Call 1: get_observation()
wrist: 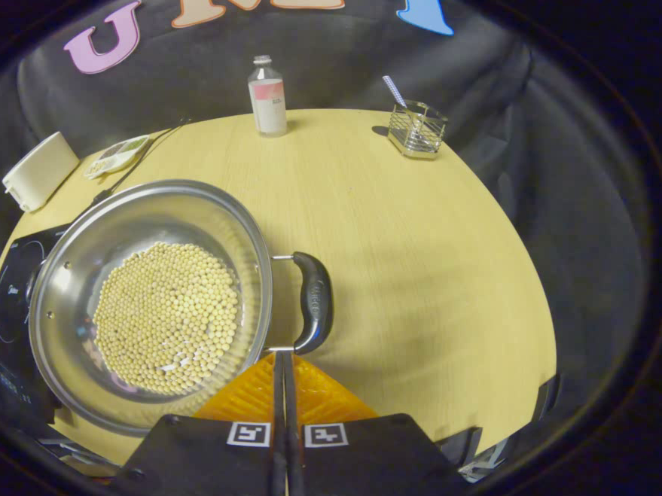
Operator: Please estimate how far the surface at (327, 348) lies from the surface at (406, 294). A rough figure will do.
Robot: 10 cm
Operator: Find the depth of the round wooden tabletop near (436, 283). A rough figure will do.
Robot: 25 cm
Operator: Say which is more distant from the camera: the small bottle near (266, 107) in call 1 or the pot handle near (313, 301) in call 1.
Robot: the small bottle
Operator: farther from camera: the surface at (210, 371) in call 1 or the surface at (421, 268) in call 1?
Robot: the surface at (421, 268) in call 1
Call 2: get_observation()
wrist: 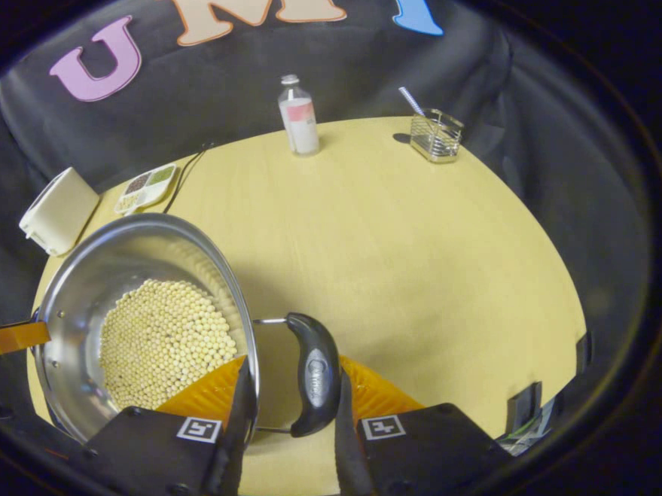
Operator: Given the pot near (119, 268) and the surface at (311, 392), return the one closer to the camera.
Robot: the surface at (311, 392)
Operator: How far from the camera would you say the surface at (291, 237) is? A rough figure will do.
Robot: 34 cm
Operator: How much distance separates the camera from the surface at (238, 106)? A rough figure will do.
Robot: 47 cm
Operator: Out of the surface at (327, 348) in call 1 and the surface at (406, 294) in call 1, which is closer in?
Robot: the surface at (327, 348) in call 1
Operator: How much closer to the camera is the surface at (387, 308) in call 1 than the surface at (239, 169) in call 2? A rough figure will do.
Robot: 23 cm
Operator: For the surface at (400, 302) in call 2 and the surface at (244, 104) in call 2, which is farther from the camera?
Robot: the surface at (244, 104) in call 2
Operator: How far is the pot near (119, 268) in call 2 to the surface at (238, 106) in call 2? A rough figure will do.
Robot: 51 cm
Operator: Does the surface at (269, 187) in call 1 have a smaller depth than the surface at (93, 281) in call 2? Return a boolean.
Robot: false
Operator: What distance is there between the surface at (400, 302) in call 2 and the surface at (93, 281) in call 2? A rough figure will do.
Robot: 35 cm
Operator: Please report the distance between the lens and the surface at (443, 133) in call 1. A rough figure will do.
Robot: 35 cm
